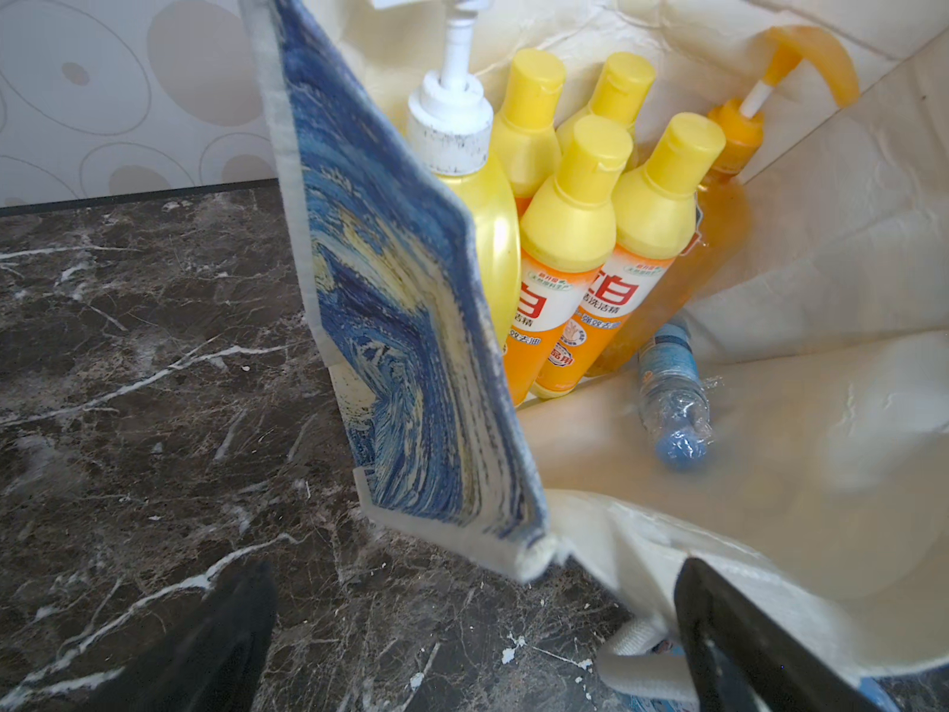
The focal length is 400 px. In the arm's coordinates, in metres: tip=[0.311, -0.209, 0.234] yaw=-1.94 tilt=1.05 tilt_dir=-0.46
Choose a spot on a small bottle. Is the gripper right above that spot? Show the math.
Small bottle: pixel (674, 404)
Where the gripper would land: (424, 615)
Gap right in the picture ≈ 0.176 m
Gap up in the picture ≈ 0.127 m
Picture right, in the arm's axes = (cos(yaw), sin(yaw)) = (cos(-1.94), sin(-1.94)) = (-0.361, -0.933)
Picture up, in the arm's axes = (-sin(yaw), cos(yaw)) = (0.933, -0.361)
Move = gap right × picture right + gap up × picture up = 0.176 × (-0.361, -0.933) + 0.127 × (0.933, -0.361) = (0.055, -0.210) m
Goal = tip + move = (0.311, -0.209) + (0.055, -0.210) = (0.366, -0.419) m
Length of the move = √(0.055² + (-0.210)²) = 0.217 m
Lined up (within 0.02 m)? 0.217 ≥ 0.02, so no
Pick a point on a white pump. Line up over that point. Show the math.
White pump: pixel (449, 107)
Where the gripper would land: (424, 615)
Gap right in the picture ≈ -0.015 m, ignoring height (the point only appears right of the landing spot because of the viewpoint)
Gap up in the picture ≈ 0.146 m
Picture right, in the arm's axes = (cos(yaw), sin(yaw)) = (cos(-1.94), sin(-1.94)) = (-0.361, -0.933)
Picture up, in the arm's axes = (-sin(yaw), cos(yaw)) = (0.933, -0.361)
Move = gap right × picture right + gap up × picture up = -0.015 × (-0.361, -0.933) + 0.146 × (0.933, -0.361) = (0.142, -0.039) m
Goal = tip + move = (0.311, -0.209) + (0.142, -0.039) = (0.453, -0.248) m
Length of the move = √(0.142² + (-0.039)²) = 0.147 m
Lined up already (within 0.02 m)? 0.147 ≥ 0.02, so no
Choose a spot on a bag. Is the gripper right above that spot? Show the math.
Bag: pixel (919, 184)
Where the gripper would land: (424, 615)
Gap right in the picture ≈ 0.237 m
Gap up in the picture ≈ 0.177 m
Picture right, in the arm's axes = (cos(yaw), sin(yaw)) = (cos(-1.94), sin(-1.94)) = (-0.361, -0.933)
Picture up, in the arm's axes = (-sin(yaw), cos(yaw)) = (0.933, -0.361)
Move = gap right × picture right + gap up × picture up = 0.237 × (-0.361, -0.933) + 0.177 × (0.933, -0.361) = (0.080, -0.285) m
Goal = tip + move = (0.311, -0.209) + (0.080, -0.285) = (0.391, -0.494) m
Length of the move = √(0.080² + (-0.285)²) = 0.296 m
Lined up (within 0.02 m)? 0.296 ≥ 0.02, so no
